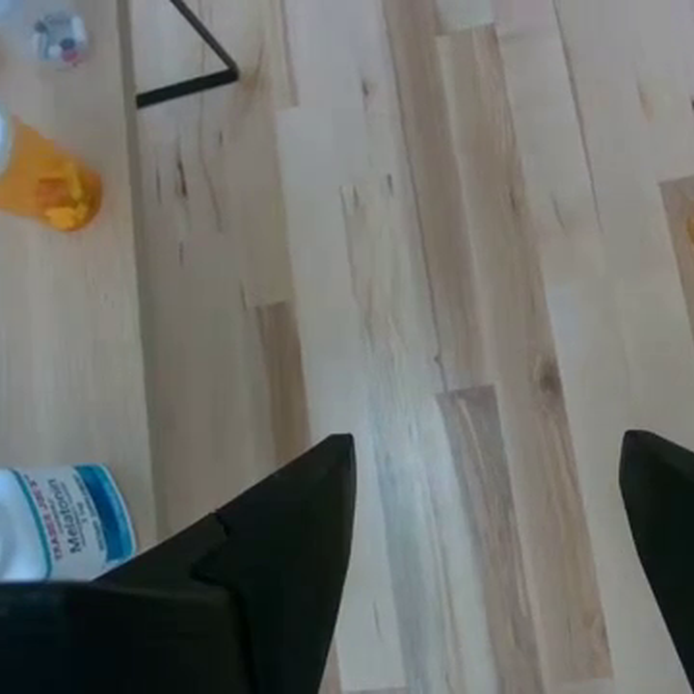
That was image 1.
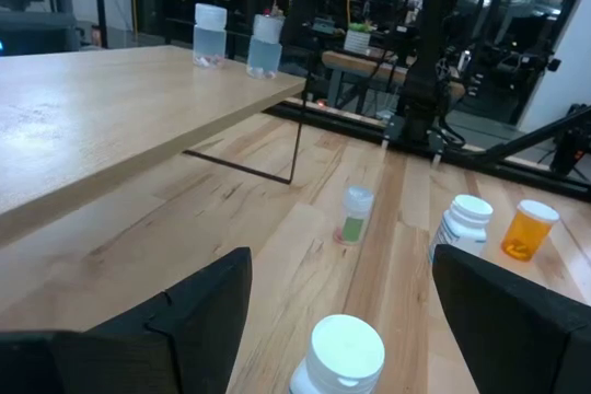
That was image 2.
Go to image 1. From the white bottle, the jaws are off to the right as seen in the photo.
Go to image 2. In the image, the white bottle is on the right.
